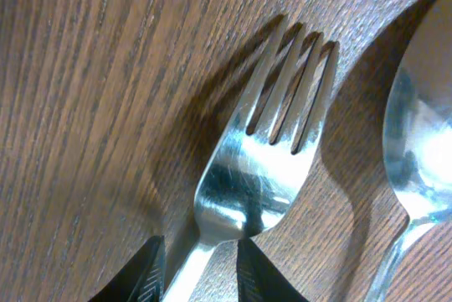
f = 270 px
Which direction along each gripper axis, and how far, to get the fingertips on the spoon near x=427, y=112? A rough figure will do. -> The TCP reaches the spoon near x=427, y=112 after a tool-frame translation of 0.07 m to the right, 0.05 m up and 0.01 m forward.
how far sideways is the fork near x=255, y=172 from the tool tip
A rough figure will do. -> 0.02 m to the right to line up with the fork near x=255, y=172.
